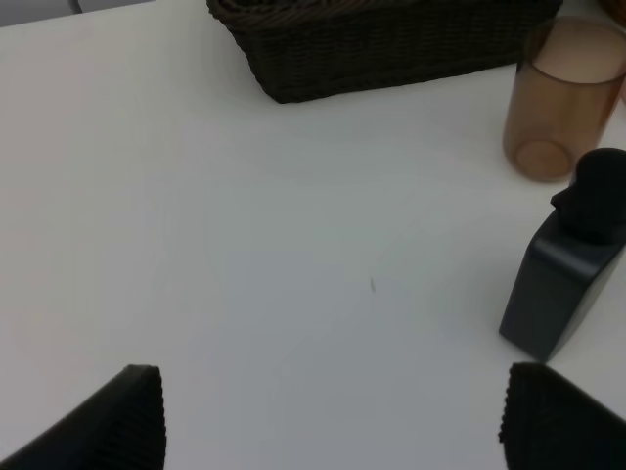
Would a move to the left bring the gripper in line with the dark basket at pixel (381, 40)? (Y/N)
N
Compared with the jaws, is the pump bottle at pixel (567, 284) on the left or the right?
To bring the tool in line with the pump bottle at pixel (567, 284), nudge it right.
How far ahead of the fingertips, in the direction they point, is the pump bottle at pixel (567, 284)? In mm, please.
Along the tool axis, the pump bottle at pixel (567, 284) sits beyond the tool tip by 150 millimetres.
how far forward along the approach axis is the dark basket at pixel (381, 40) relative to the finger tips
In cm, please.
Measured along the approach axis, the fingertips are short of the dark basket at pixel (381, 40) by 37.4 centimetres.
